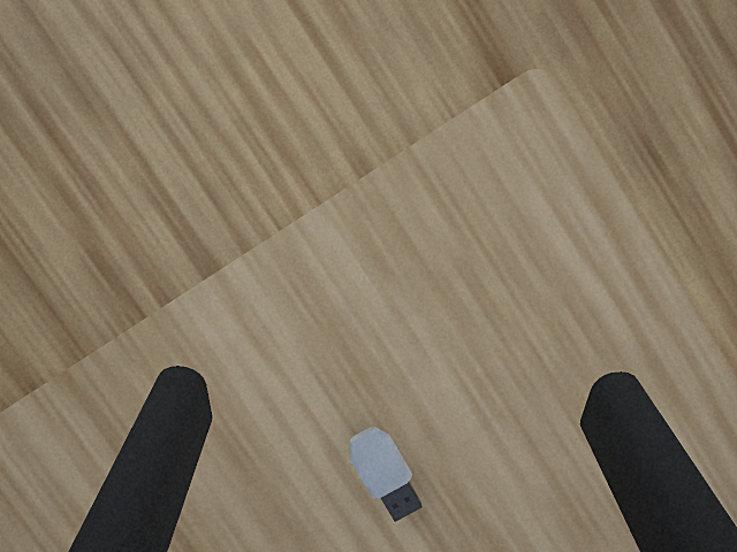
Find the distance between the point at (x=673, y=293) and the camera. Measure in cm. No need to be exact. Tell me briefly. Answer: 19 cm, roughly.
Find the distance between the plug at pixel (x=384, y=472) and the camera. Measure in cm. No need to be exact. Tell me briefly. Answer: 19 cm, roughly.
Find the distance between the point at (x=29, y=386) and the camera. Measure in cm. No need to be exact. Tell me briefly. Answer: 20 cm, roughly.
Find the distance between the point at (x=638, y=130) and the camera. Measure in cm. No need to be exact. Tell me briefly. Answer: 19 cm, roughly.
